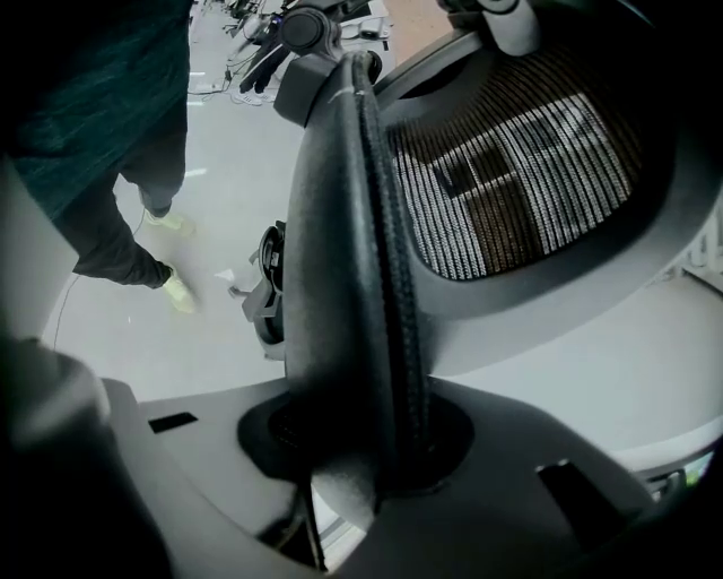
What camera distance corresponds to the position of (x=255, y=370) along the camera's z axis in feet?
2.844
